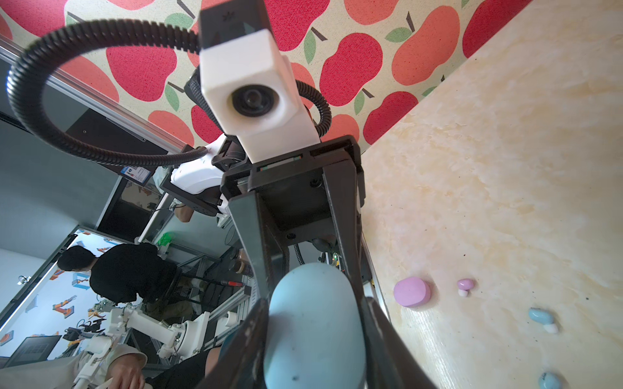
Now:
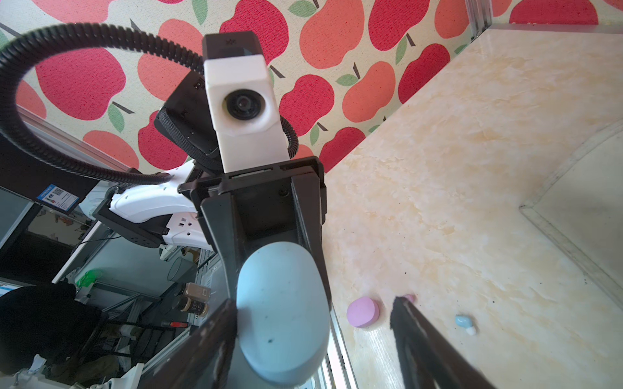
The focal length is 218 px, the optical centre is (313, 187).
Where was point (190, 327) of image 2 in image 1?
[244, 287]
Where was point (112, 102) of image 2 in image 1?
[167, 82]
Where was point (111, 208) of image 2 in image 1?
[172, 181]
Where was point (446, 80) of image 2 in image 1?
[534, 19]
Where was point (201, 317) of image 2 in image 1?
[253, 281]
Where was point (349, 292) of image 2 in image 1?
[396, 271]
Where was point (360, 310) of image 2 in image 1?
[408, 290]
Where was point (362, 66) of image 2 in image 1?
[418, 15]
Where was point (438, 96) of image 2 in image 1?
[520, 42]
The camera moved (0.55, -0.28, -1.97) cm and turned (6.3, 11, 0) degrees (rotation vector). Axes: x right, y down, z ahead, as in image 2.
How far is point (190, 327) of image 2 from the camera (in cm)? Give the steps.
In image 1: (244, 287)
Lens distortion: small, but non-square pixels can throw off triangulation
Depth ≈ 72.4 cm
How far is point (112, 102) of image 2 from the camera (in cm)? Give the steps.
In image 1: (167, 82)
Lens distortion: small
Corrected for the turn = (167, 82) rotated by (-6.3, -11, 0) degrees = (107, 96)
Parallax in y = 96 − 102 = -6 px, too small to triangulate
Depth ≈ 53.4 cm
